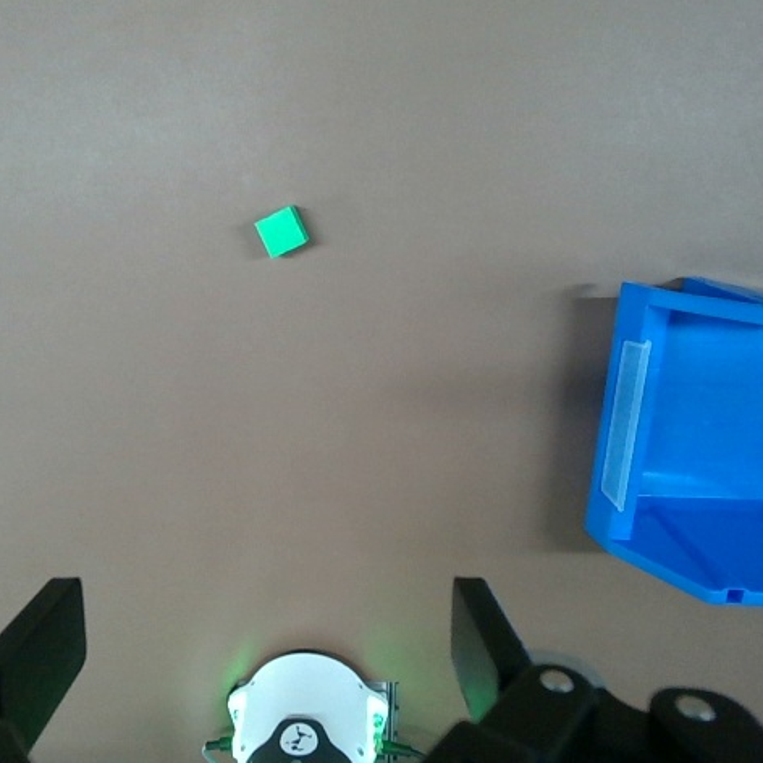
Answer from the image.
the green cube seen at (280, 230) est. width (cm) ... 3.9
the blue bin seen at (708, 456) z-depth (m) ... 0.616
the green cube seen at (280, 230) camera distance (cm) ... 55.5
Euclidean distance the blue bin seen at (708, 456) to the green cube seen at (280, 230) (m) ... 0.475
